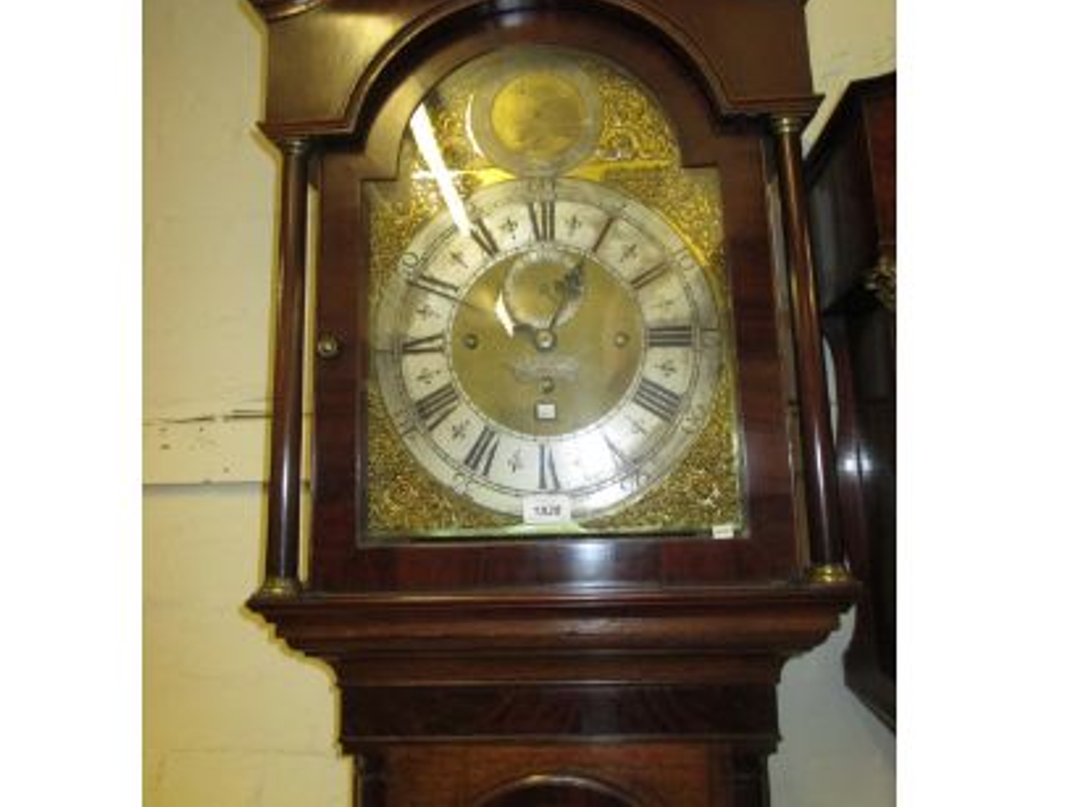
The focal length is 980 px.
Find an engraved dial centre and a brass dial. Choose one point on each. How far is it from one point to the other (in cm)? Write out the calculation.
Engraved dial centre: at (548, 343), depth ≈ 81.2 cm
Brass dial: at (548, 348), depth ≈ 81.2 cm
Offset in the image plane ≈ 0.4 cm
Depth offset = 81.2 − 81.2 = 0.0 cm
Straight-line distance = √(offset in the image plane² + depth offset²) = √(0.4² + 0.0²) = 0.4 cm
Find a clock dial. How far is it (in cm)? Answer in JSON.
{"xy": [545, 314], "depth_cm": 81.9}
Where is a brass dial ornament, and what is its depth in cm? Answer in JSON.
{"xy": [535, 111], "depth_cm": 84.9}
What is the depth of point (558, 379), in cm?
80.8
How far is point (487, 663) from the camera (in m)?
0.75
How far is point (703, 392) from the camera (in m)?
0.80
